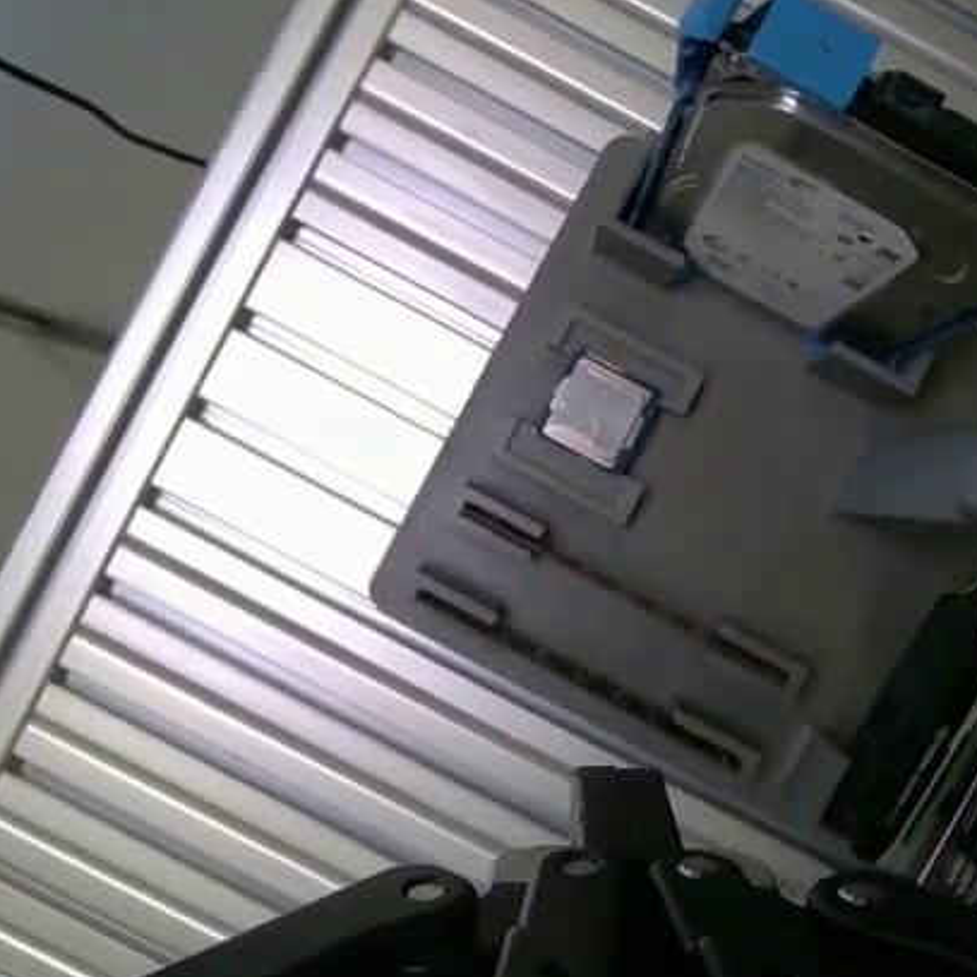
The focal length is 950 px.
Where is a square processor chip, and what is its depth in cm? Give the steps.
Position in the image: (601, 409)
Edge pixels: (555, 389), (640, 435)
Size in pixels = sqrt((640 - 555)**2 + (435 - 389)**2) = 97 px
Physical size ~ 3.6 cm
Distance from the camera = focal length * physical size / size in pixels = 950 * 3.6 / 97 = 35.3 cm
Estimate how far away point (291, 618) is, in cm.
37.2
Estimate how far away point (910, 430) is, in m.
0.365
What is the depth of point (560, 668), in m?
0.364
